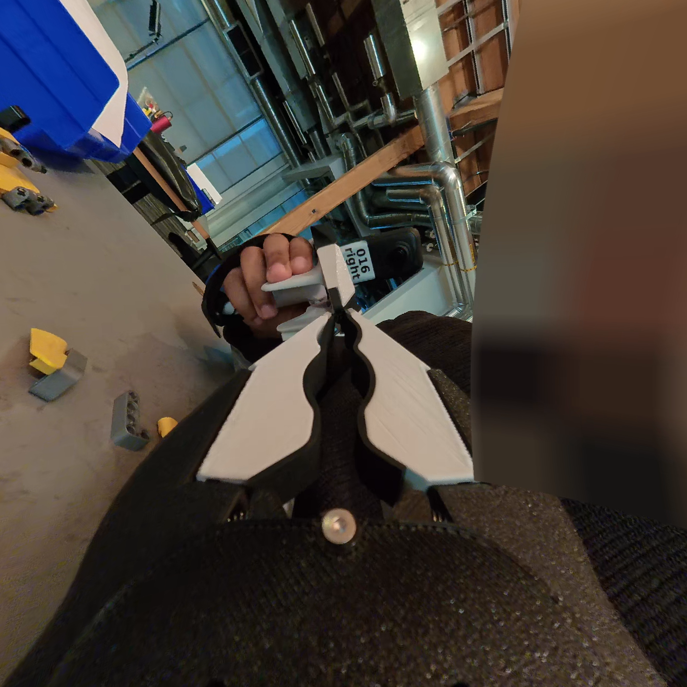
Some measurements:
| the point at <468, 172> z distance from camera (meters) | 3.1 |
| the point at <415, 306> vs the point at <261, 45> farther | point at <261, 45> |
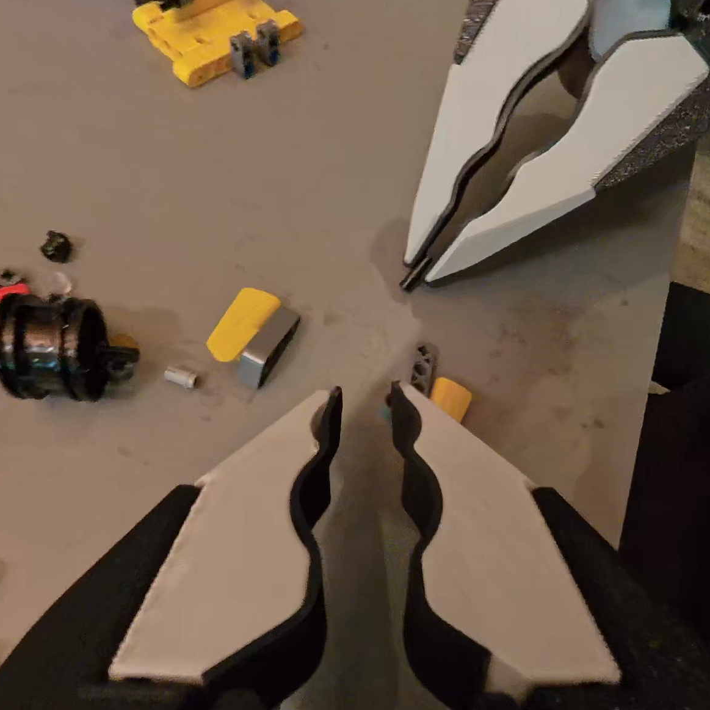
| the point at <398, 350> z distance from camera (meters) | 0.2 |
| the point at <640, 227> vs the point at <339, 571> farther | point at <640, 227> |
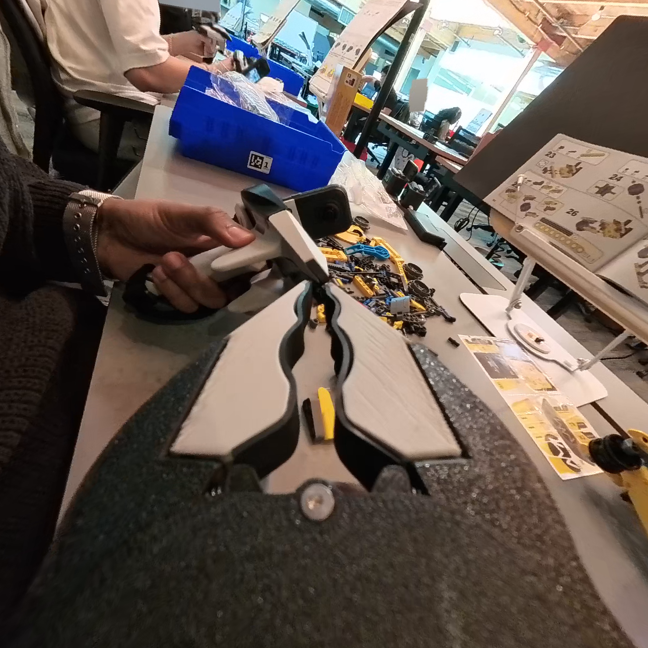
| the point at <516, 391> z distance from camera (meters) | 0.4 |
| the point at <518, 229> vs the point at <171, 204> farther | point at <518, 229> |
